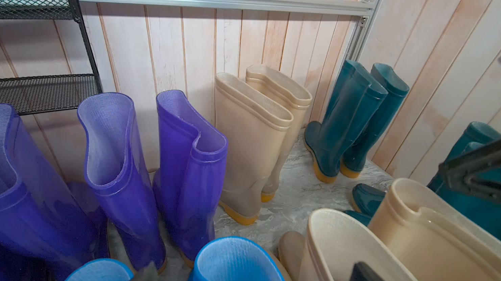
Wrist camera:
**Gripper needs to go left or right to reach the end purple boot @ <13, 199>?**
left

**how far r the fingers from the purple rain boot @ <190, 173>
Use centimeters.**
18.9 cm

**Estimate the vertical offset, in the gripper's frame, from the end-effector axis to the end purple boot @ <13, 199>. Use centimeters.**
down by 3.2 cm

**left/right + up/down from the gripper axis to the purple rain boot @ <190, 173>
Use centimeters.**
left by 7.4 cm / down by 6.1 cm

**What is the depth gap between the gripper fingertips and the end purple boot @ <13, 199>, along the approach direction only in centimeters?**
8.3 cm

